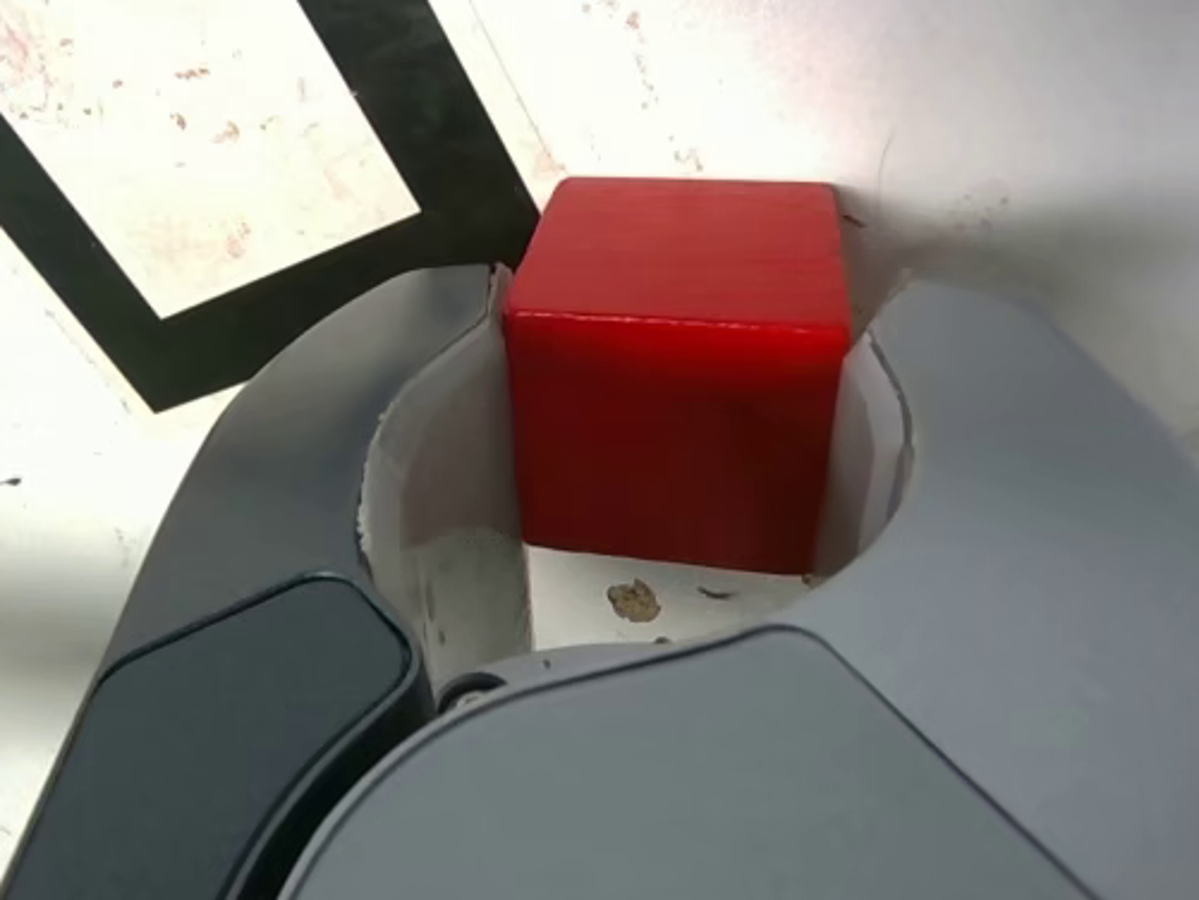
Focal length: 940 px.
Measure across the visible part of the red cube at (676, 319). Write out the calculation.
Actual size ≈ 5.4 cm
Endpoints: (668, 562), (681, 181)
Size in pixels = √((681 − 668)² + (562 − 181)²) = 381 px
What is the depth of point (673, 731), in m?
0.058
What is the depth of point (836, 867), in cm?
5.0
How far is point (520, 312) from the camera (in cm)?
11.0
